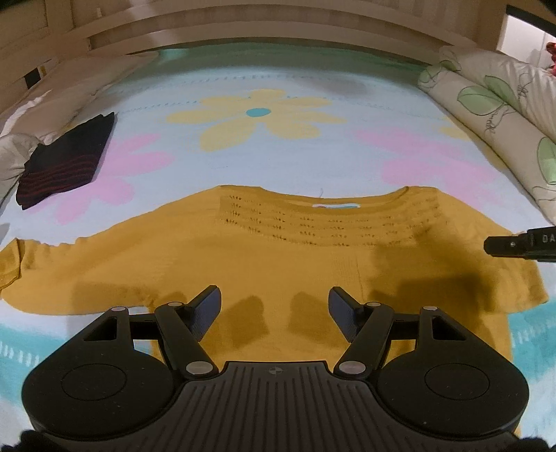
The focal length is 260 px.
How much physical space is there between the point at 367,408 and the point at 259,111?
1.645ft

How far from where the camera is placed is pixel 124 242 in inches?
10.01

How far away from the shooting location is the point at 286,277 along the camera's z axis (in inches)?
9.72

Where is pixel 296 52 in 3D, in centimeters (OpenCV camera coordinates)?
(5.9, -61.7, 73.7)

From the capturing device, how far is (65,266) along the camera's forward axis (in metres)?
0.226

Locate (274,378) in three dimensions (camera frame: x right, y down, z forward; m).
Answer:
(-0.001, 0.036, 0.058)

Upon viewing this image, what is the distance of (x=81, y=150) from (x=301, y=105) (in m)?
0.445

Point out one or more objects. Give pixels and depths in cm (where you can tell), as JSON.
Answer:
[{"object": "yellow flower", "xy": [257, 118], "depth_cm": 44.5}, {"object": "rolled leaf-print quilt", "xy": [493, 104]}, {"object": "wooden headboard", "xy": [278, 31], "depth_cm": 74.9}, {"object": "bed cover", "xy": [278, 163], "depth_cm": 36.4}, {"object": "white neck label", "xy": [335, 206], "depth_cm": 30.9}]

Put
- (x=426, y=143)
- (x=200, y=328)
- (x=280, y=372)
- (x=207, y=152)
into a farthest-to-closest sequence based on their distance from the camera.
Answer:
(x=426, y=143)
(x=207, y=152)
(x=200, y=328)
(x=280, y=372)

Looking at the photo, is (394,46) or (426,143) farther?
(394,46)

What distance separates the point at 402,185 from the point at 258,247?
0.756ft

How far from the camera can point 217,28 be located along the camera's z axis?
2.358ft

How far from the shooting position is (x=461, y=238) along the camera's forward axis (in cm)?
27.7

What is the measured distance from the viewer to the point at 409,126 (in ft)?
1.524

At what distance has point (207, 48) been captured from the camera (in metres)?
0.748

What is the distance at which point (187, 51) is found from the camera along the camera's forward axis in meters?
0.740

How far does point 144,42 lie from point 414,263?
43.33 inches

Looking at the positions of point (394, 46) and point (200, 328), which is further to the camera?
point (394, 46)
